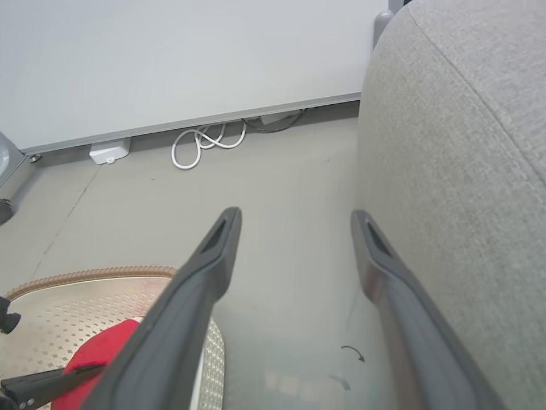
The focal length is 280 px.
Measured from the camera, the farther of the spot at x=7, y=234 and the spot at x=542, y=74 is the spot at x=7, y=234.
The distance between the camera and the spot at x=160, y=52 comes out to 55.9 cm.
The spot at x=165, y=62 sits 57.6 cm from the camera.
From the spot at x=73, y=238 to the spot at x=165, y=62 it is 41.3 cm.
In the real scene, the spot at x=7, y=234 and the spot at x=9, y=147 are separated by 23.2 cm, point to point.
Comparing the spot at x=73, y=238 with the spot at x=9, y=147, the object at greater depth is the spot at x=9, y=147.
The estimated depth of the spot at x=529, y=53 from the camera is 13.6 cm.
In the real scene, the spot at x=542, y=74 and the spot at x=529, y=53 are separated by 2.3 cm, point to point.
